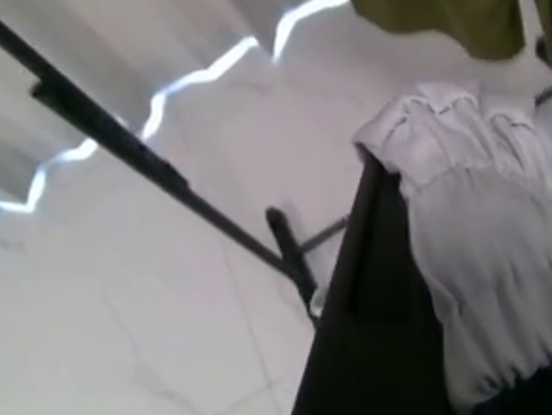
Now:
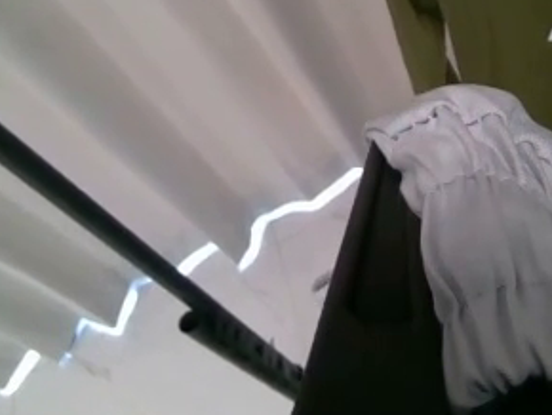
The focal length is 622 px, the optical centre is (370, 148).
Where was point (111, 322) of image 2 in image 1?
[22, 200]
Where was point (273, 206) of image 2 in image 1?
[171, 79]
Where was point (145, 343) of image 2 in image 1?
[59, 217]
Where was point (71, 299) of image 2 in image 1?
out of view
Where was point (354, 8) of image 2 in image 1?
out of view
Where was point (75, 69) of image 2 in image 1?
out of view
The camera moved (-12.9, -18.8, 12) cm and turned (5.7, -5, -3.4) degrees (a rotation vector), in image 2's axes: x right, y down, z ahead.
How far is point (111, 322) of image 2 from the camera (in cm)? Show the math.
Same point in image 1: (22, 200)
Lens distortion: small
Corrected for the turn = (22, 200) rotated by (-5.7, 5, 3.4) degrees = (83, 241)
Disparity in y = 241 − 322 = -81 px
Pixels from centre = 241 − 148 = 93 px
Depth = (focal length × move down − pixels from centre × move ahead) ÷ disparity = (622 × (-18.8) − 93 × 12) ÷ (-81) = (-11693.6 − 1116) ÷ (-81) = -12809.6 ÷ (-81) = 158.1 cm
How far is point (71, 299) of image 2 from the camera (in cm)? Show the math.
Same point in image 1: out of view, so can't triangulate
Estimated depth ≈ 149.7 cm
